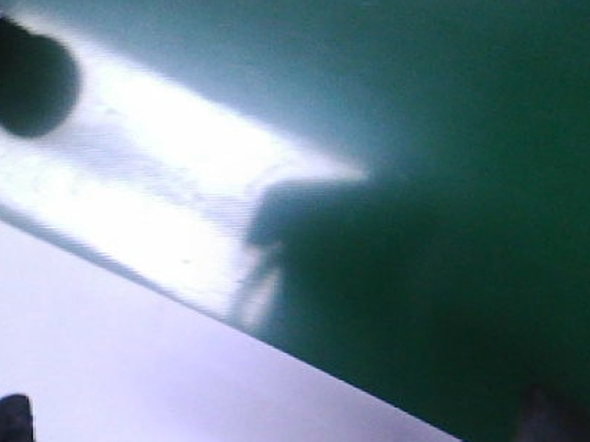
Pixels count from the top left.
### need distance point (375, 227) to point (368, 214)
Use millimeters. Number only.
5

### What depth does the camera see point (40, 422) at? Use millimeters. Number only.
297

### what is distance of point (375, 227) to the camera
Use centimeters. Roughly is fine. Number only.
22

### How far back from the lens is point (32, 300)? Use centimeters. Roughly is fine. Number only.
30

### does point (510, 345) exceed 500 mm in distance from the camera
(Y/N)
N

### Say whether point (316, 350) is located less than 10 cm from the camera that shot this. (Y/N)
N

